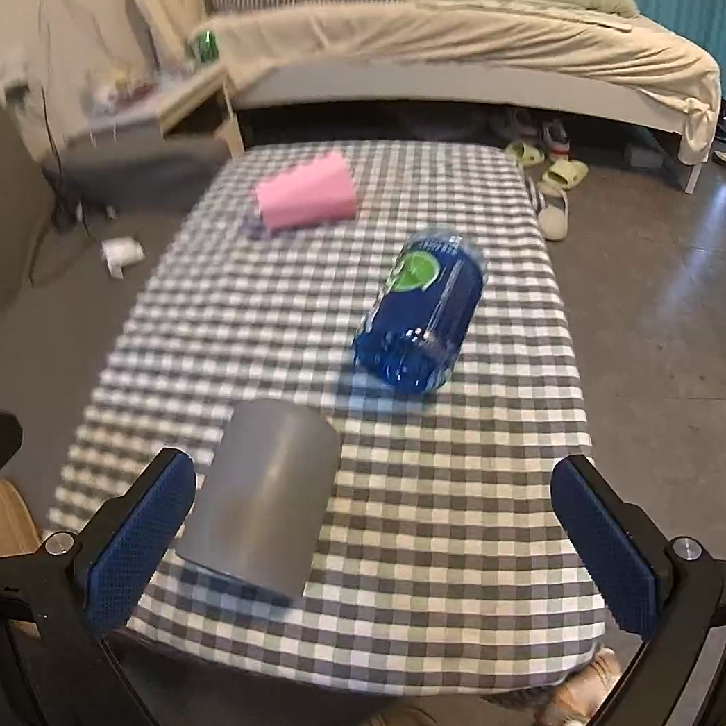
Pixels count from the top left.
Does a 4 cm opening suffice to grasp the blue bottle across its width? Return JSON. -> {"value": false}
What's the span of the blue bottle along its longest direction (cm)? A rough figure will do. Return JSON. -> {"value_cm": 12}
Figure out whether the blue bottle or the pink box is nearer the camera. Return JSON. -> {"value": "blue bottle"}
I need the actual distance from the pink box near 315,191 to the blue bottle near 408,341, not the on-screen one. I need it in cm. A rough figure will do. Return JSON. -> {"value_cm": 22}
